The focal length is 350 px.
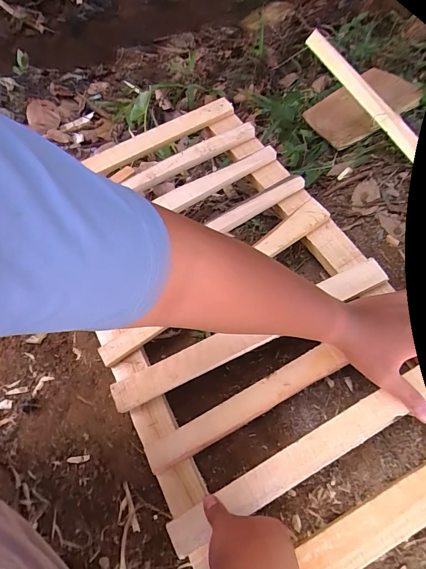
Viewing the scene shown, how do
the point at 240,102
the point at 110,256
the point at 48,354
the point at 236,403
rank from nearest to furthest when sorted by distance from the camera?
the point at 110,256
the point at 236,403
the point at 48,354
the point at 240,102

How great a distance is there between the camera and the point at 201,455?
1.537 feet

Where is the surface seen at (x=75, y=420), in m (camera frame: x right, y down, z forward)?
(-0.198, 0.196, 0.512)

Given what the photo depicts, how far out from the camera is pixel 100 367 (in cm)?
53.9

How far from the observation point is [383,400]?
42.0cm

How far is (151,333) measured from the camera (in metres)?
0.492

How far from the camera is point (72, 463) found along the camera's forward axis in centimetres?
49.6

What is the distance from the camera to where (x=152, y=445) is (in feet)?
1.435

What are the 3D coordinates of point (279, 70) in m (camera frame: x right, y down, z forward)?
(0.209, -0.669, 1.099)

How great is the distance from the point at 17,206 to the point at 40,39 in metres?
2.011

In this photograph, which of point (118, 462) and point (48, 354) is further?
point (48, 354)

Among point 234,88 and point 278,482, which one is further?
point 234,88

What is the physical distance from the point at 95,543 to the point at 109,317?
397 mm

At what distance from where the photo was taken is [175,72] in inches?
45.81

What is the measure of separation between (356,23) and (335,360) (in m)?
0.767

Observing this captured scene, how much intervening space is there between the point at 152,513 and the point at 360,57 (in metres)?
0.929

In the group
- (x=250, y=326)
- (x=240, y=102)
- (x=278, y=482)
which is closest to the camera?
(x=250, y=326)

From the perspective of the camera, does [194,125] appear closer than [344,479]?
No

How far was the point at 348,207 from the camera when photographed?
0.606 m

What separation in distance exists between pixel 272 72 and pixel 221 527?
1.190m

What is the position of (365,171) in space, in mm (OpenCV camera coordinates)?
(271, -202, 624)

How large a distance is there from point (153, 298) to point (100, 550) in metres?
0.409

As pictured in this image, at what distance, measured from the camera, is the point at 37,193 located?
0.551ft
